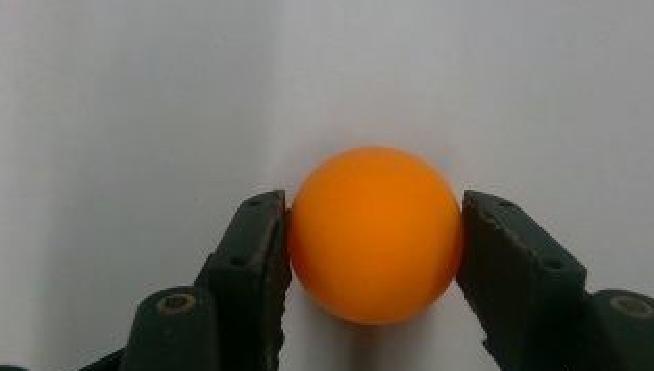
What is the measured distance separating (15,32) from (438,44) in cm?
12.6

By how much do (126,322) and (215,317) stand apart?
0.271 ft

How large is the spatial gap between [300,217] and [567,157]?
0.09m

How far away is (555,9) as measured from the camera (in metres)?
0.13

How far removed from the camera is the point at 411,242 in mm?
78

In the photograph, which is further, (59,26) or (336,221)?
(59,26)

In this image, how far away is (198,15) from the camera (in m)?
0.14

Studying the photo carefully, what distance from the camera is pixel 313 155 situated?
0.13 meters

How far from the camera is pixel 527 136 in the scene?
12.7 centimetres

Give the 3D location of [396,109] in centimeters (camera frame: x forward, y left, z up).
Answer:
(13.0, -2.0, 2.2)

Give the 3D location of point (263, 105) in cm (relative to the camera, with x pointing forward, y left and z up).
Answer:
(13.2, 1.8, 2.3)

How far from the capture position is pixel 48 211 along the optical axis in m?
0.13

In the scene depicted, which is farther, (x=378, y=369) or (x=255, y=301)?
(x=378, y=369)

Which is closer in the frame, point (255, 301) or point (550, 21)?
point (255, 301)

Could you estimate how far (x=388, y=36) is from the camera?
131 millimetres

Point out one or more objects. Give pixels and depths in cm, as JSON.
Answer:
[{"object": "ball", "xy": [373, 232], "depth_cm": 7.7}]

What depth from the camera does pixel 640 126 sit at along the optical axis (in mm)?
125

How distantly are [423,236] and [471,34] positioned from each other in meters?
0.08
